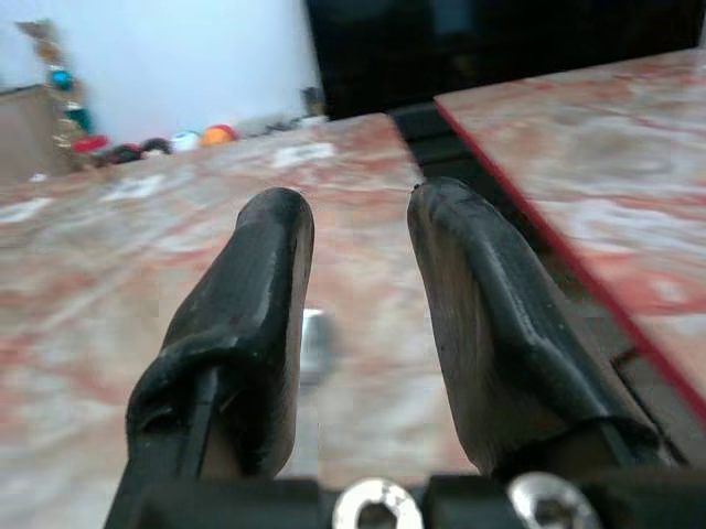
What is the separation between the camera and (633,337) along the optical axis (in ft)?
0.901

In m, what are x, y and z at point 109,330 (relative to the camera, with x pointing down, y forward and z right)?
(0.059, 0.369, -0.199)

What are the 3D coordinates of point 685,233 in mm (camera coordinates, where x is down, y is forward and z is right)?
(-20, 336, 254)

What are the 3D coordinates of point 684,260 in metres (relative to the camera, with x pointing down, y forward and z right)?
(0.001, 0.304, 0.229)

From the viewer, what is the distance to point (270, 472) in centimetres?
7.6

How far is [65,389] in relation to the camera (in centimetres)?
31.1

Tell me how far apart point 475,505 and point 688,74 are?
1.023 meters

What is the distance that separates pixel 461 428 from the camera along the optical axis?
0.077m

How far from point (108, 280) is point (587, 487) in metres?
0.480

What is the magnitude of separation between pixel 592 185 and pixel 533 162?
0.300ft

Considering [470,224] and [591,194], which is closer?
[470,224]

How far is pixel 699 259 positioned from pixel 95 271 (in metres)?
0.541

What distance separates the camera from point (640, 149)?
1.626 ft

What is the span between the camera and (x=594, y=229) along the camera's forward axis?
36.6 centimetres

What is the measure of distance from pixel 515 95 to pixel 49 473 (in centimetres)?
90.2

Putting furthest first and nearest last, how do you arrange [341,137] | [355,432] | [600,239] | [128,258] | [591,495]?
[341,137], [128,258], [600,239], [355,432], [591,495]

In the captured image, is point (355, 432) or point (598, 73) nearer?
point (355, 432)

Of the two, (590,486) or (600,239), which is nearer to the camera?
(590,486)

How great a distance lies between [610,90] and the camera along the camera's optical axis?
81.0cm

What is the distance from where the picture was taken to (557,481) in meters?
0.064

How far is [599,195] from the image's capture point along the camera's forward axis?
417mm

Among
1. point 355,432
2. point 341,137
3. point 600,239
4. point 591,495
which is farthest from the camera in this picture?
point 341,137

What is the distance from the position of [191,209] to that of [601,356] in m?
0.572
